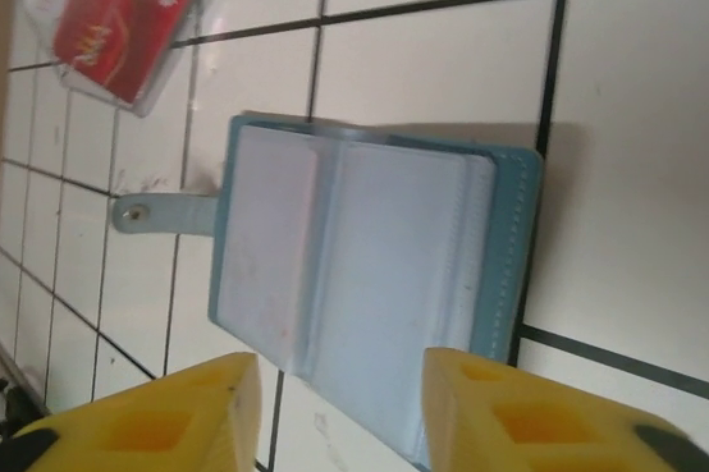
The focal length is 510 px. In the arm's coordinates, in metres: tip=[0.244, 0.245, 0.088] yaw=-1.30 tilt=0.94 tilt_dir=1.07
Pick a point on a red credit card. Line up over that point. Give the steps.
Red credit card: at (127, 1)
Spot straight below the gripper: (512, 331)
Gap right in the picture ≈ -0.190 m
Gap up in the picture ≈ 0.161 m
Picture right, in the arm's axes = (cos(yaw), sin(yaw)) = (cos(-1.30), sin(-1.30)) = (0.267, -0.964)
Picture up, in the arm's axes = (-sin(yaw), cos(yaw)) = (0.964, 0.267)
Move = gap right · picture right + gap up · picture up = -0.190 · (0.267, -0.964) + 0.161 · (0.964, 0.267) = (0.104, 0.226) m
New position = tip + move = (0.244, 0.245) + (0.104, 0.226) = (0.348, 0.471) m
Distance to move = √(0.104² + 0.226²) = 0.249 m
Lined up before the move (within 0.02 m)? 0.249 ≥ 0.02, so no
